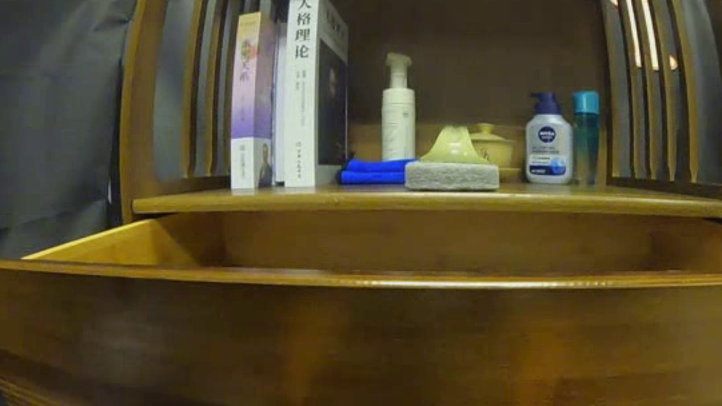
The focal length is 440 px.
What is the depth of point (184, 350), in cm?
14.7
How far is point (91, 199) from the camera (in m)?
0.71
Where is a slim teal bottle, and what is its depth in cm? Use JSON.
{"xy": [583, 95], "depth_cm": 49.2}
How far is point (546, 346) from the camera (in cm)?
13.9
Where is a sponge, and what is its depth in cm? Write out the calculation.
Location: (430, 175)
Edges: (405, 175), (498, 175)
Span in the image = 498 − 405 = 93 px
Physical span ≈ 7.0 cm
Distance from the camera = focal length × physical span / span in the image = 440 × 7.0 / 93 = 33.1 cm
